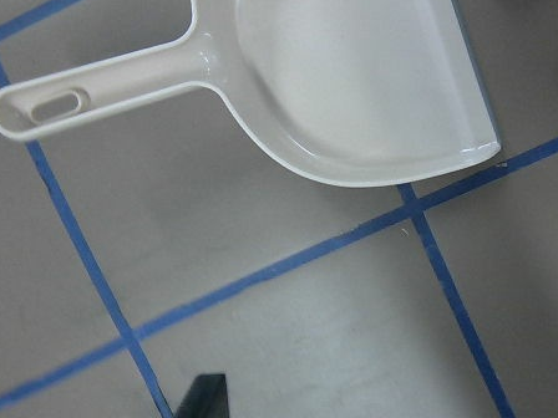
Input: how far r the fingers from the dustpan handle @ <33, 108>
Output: 30 cm
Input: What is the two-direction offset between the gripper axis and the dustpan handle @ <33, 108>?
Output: 21 cm to the left, 7 cm up
